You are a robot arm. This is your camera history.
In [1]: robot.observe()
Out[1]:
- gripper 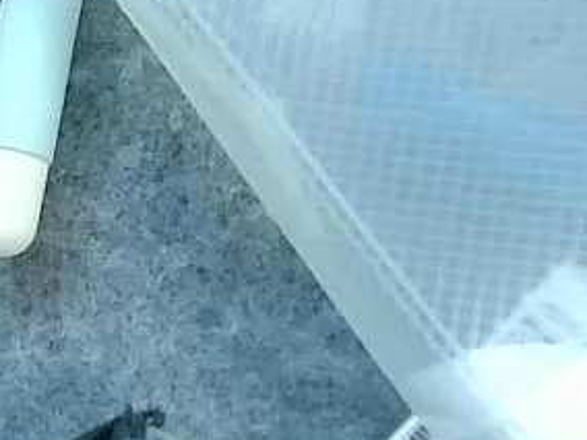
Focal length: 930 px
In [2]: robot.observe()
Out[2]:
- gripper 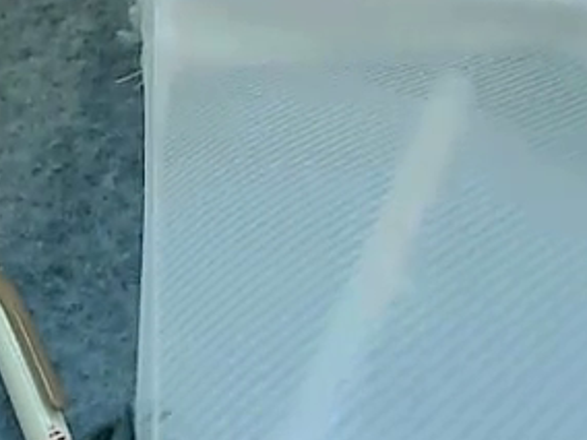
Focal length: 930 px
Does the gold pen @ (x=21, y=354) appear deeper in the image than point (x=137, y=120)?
nope
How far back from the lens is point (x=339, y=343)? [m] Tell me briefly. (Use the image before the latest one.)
Its depth is about 0.134 m.
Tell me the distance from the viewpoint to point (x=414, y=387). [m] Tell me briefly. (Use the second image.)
I'd estimate 0.222 m.
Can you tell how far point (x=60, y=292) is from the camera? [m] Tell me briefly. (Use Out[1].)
I'd estimate 0.136 m.
